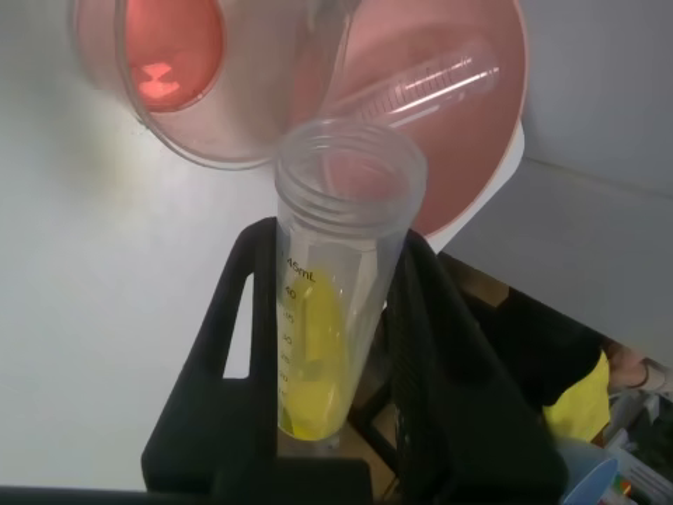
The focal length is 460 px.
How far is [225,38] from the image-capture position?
238 mm

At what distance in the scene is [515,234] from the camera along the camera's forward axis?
0.63 meters

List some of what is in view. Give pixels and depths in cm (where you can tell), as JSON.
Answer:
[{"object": "clear empty tube", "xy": [421, 86]}, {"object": "pink bowl", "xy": [484, 155], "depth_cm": 30.3}, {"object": "beaker", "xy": [182, 70]}]

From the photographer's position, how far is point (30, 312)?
0.23m

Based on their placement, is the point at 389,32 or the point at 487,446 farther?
the point at 389,32

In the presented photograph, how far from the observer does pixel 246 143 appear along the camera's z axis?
269mm

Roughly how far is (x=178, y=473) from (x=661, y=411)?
3.52 meters

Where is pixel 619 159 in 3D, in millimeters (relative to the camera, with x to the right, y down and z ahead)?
(224, -74, 385)

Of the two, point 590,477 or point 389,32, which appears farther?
point 590,477

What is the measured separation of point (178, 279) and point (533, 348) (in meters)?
0.79

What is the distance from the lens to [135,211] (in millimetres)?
246

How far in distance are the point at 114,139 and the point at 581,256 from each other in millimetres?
514

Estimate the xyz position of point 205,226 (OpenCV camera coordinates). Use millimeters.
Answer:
(-81, -16, 276)

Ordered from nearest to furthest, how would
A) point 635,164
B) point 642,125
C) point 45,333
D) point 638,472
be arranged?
point 45,333, point 642,125, point 635,164, point 638,472

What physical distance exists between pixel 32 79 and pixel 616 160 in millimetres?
410

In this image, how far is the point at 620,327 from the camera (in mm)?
622

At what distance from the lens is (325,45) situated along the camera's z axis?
8.66 inches

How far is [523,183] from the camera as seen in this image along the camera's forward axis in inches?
20.15
